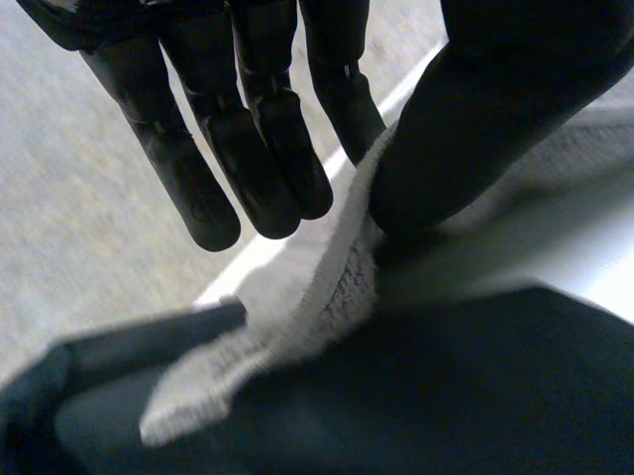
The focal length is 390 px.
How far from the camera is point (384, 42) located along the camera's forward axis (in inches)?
25.84

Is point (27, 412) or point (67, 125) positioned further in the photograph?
point (67, 125)

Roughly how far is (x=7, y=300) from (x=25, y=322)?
1.39 inches

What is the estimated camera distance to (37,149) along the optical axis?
494mm

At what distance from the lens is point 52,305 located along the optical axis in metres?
0.52

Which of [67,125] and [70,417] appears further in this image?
[67,125]

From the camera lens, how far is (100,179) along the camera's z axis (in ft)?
1.72

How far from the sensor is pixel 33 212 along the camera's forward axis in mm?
499

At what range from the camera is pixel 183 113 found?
0.55 meters

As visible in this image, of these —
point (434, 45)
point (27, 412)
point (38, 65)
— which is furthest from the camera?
point (434, 45)

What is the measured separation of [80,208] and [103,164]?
0.216 feet

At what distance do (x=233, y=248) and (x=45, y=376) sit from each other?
0.45m

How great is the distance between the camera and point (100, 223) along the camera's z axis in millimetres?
529

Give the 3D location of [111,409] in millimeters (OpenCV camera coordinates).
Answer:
(-82, 67, 154)

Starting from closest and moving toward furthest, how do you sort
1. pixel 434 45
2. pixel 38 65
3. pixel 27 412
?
pixel 27 412, pixel 38 65, pixel 434 45

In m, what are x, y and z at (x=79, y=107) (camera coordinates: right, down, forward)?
(-0.313, -0.176, 0.507)

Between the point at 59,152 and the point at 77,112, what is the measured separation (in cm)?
5.8

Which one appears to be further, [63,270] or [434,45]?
[434,45]

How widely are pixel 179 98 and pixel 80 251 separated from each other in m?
0.25

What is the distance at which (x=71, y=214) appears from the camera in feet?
1.69

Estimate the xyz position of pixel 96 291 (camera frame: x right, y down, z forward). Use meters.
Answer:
(-0.307, 0.070, 0.535)

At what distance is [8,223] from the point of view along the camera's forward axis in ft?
1.61

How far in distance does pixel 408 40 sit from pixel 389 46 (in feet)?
0.13
